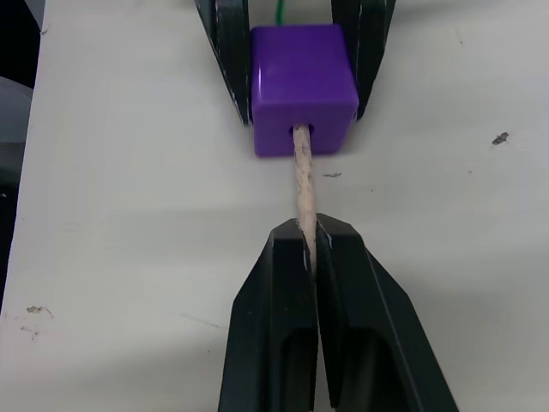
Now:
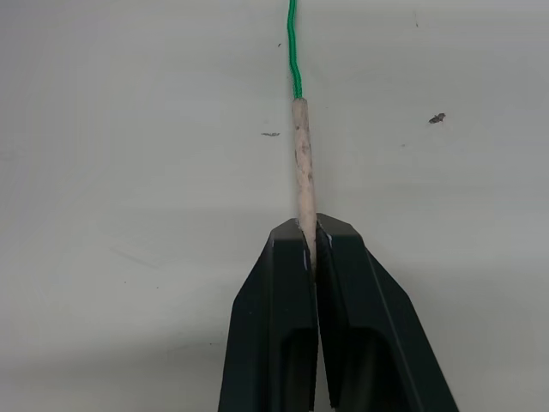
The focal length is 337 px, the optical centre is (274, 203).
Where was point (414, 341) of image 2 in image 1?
on the gripper
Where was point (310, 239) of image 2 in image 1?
on the gripper
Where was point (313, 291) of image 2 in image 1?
on the gripper
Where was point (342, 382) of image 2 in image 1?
on the gripper
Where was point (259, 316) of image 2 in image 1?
on the gripper
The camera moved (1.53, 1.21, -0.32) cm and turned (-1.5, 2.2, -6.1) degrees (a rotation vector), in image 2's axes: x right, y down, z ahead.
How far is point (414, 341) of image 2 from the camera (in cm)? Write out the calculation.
In image 1: it moves with the camera, so can't triangulate
Depth by eye ≈ 6.0 cm
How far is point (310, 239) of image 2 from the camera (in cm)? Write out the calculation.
In image 1: it moves with the camera, so can't triangulate
Depth by eye ≈ 8.6 cm
